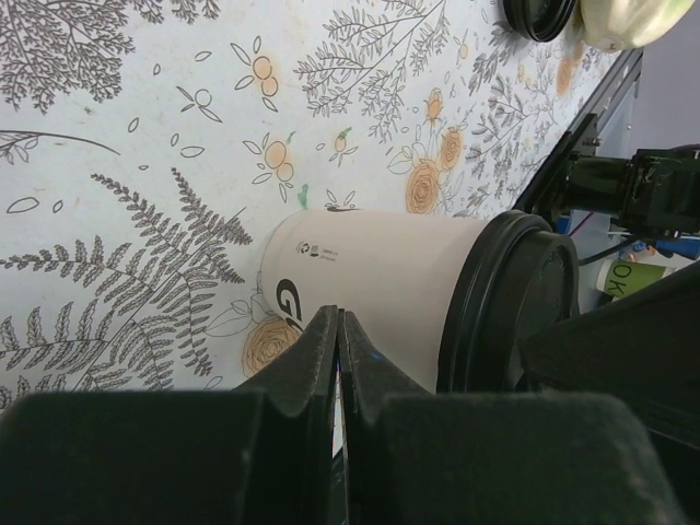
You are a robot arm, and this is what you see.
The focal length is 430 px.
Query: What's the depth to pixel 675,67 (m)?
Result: Close to 0.606 meters.
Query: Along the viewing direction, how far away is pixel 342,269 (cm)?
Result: Roughly 16.5 centimeters.
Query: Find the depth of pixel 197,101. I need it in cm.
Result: I'd say 16.4 centimeters.
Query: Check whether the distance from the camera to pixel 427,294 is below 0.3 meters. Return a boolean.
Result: true
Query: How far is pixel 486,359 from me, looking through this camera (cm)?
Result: Around 12.5 centimeters.
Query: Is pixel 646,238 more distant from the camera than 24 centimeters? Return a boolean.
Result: true
